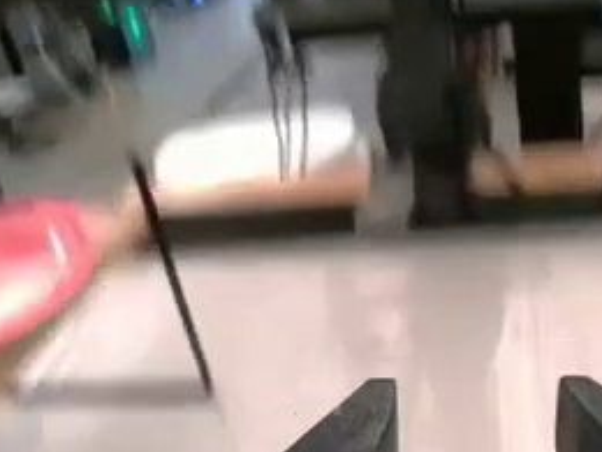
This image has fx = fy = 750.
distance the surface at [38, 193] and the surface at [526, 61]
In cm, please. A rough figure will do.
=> 274 cm
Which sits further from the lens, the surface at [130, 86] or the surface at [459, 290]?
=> the surface at [130, 86]
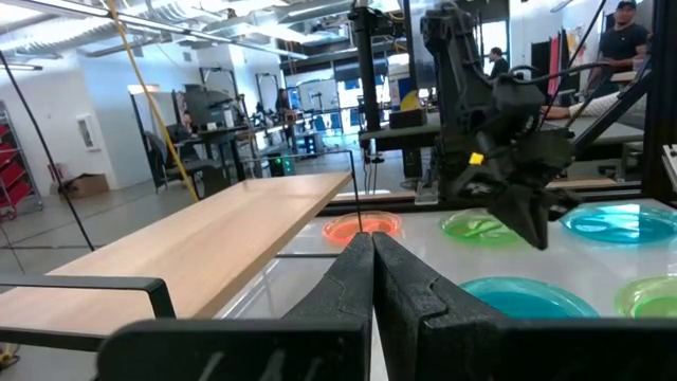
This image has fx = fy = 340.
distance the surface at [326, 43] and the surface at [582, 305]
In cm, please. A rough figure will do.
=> 519 cm
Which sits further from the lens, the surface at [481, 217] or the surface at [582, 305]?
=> the surface at [481, 217]
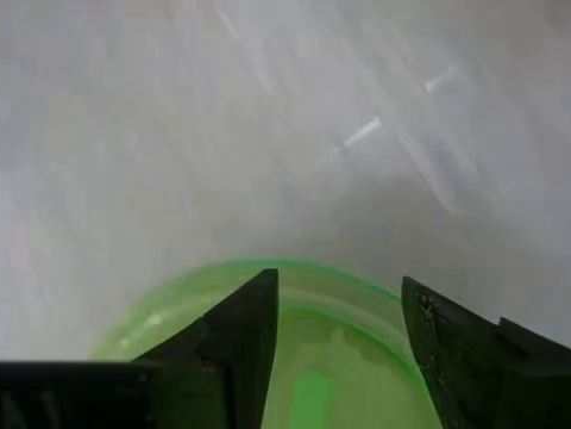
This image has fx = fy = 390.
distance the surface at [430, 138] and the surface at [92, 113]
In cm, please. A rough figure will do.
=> 12 cm
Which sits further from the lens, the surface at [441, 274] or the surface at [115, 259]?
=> the surface at [115, 259]
